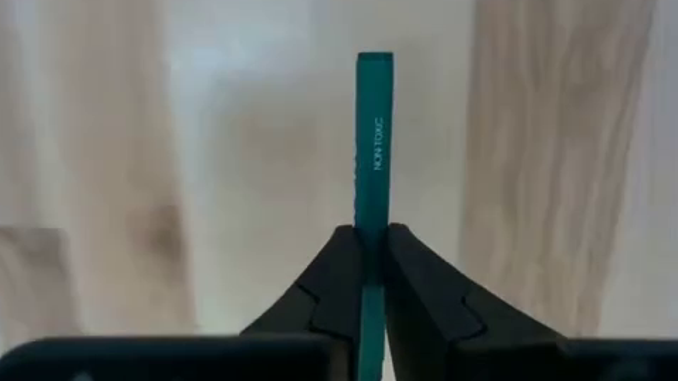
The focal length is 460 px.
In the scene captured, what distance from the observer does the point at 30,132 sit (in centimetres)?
14.1

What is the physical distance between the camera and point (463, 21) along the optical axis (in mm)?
118

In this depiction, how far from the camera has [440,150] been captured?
13.1 centimetres

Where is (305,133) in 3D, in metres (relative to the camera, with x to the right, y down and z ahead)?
(-0.010, -0.017, 0.133)

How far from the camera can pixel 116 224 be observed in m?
0.15

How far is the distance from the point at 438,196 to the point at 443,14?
5.1 centimetres

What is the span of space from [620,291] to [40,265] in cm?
19.1

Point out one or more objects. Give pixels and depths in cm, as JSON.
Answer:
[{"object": "green marker", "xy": [371, 153], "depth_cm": 9.1}]

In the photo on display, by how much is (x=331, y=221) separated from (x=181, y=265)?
2.11 inches

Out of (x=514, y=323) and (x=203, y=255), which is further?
(x=203, y=255)

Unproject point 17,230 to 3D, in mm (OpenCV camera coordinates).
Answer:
(-110, 14, 155)

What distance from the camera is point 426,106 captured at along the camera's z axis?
5.00 inches

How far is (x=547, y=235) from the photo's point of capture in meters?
0.14

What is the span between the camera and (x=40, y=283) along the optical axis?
16.2 centimetres

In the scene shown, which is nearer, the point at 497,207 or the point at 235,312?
the point at 497,207

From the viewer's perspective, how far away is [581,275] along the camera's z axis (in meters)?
0.14

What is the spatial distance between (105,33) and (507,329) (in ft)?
0.42
